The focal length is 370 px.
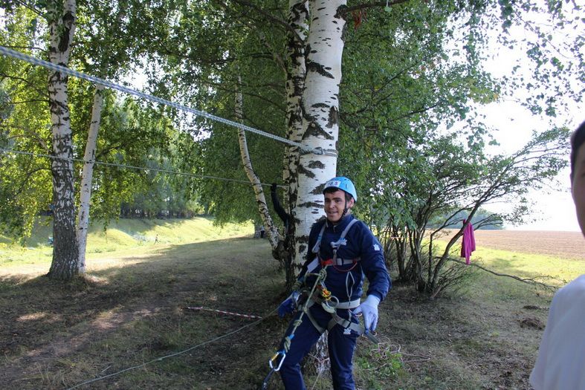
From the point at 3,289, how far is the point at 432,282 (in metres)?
10.1

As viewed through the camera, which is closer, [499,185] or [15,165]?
[499,185]

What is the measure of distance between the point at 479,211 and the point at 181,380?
8.16m

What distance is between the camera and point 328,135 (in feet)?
14.3

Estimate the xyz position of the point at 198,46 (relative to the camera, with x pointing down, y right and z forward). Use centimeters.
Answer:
(-323, -203, 797)

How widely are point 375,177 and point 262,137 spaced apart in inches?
229

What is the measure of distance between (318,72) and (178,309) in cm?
555

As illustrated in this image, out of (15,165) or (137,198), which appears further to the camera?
(137,198)

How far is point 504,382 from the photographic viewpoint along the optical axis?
4.91m

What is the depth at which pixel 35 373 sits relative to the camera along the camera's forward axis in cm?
438

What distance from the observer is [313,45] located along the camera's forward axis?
4.41 m

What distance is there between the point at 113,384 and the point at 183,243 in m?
28.2

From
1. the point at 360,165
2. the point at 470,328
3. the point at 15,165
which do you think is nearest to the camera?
the point at 360,165

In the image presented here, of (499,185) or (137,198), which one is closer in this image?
(499,185)

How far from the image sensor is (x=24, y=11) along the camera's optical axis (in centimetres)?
1002

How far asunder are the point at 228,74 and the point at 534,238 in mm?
43557

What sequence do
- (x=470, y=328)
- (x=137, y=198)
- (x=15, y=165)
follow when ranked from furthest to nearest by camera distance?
(x=137, y=198), (x=15, y=165), (x=470, y=328)

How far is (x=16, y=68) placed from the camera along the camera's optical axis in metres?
10.1

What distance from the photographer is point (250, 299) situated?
29.0 feet

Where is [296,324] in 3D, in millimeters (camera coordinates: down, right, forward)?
(1138, 33, 3230)

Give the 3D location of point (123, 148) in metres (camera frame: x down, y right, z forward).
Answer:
(-1.34, -4.84, 10.48)

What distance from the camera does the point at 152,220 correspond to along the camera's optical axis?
155 feet

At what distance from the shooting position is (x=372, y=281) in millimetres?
3154
